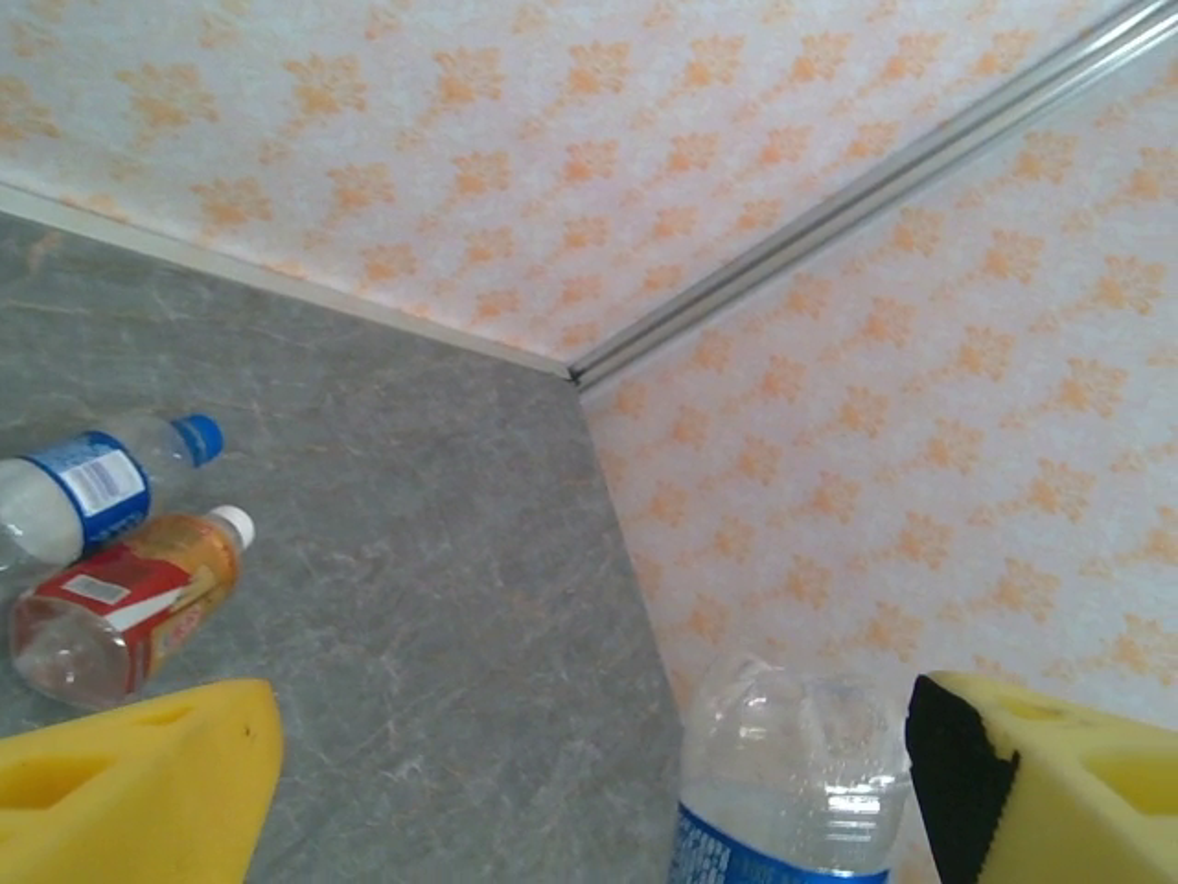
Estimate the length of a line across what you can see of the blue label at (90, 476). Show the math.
Physical span ≈ 5.3 cm
Endpoints: (69, 441), (125, 532)
Span in the image = √((125 − 69)² + (532 − 441)²) = 107 px
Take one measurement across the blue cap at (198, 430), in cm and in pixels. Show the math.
Physical span ≈ 3.0 cm
Endpoints: (189, 414), (213, 458)
Span in the image = √((213 − 189)² + (458 − 414)²) = 50 px
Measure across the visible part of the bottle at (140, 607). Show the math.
Physical span ≈ 6.2 cm
Endpoints: (107, 547), (168, 656)
Span in the image = √((168 − 107)² + (656 − 547)²) = 125 px
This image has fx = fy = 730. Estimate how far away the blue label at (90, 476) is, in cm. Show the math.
Depth = focal length × physical span / span in the image = 730 × 5.3 / 107 = 36.2 cm
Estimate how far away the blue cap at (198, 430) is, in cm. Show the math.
Depth = focal length × physical span / span in the image = 730 × 3.0 / 50 = 43.8 cm
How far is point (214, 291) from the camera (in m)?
0.53
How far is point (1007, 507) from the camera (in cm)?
65.3
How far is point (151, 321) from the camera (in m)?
0.48
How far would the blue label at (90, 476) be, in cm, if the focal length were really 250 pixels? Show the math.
Depth = focal length × physical span / span in the image = 250 × 5.3 / 107 = 12.4 cm
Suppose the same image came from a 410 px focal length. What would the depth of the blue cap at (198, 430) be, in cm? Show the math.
Depth = focal length × physical span / span in the image = 410 × 3.0 / 50 = 24.6 cm
